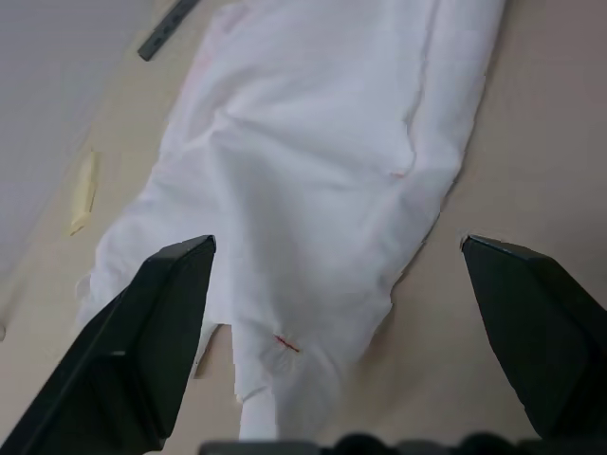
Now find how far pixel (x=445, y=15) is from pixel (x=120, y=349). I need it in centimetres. 19.8 cm
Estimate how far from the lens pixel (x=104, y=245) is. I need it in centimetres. 28.1 cm
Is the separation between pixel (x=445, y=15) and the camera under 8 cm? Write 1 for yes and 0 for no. 0
